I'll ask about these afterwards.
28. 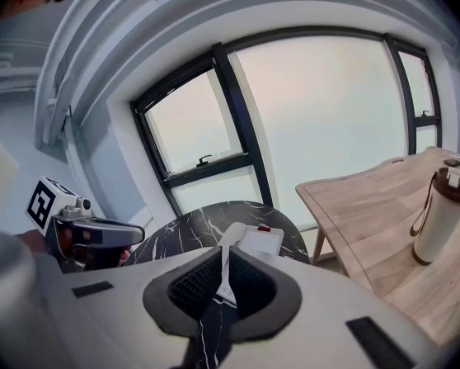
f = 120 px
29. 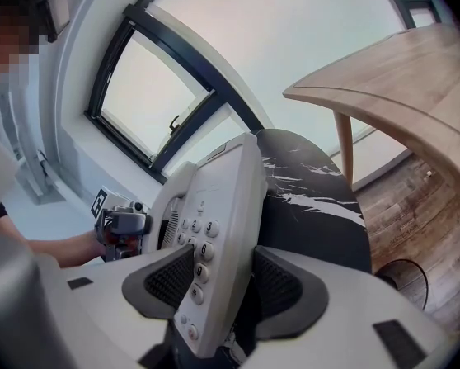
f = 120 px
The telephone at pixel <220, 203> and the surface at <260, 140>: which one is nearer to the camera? the telephone at pixel <220, 203>
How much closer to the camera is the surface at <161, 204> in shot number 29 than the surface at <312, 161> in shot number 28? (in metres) 0.741 m
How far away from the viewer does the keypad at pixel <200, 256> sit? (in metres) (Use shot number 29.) 0.092 m
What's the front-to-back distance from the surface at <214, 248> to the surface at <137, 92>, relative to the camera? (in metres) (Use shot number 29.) 0.570 m
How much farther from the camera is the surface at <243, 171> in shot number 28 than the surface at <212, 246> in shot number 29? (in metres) 0.911 m
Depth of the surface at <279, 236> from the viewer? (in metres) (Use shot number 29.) 0.106 m
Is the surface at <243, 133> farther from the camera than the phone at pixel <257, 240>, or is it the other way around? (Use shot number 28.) the surface at <243, 133>
